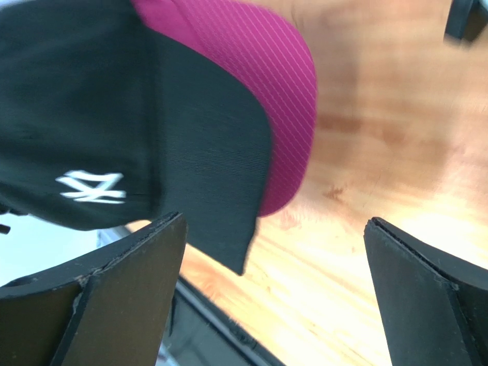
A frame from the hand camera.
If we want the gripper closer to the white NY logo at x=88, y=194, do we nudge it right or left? Left
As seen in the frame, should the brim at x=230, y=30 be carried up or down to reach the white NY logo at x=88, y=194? Down
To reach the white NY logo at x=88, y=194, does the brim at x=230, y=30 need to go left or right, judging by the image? Left
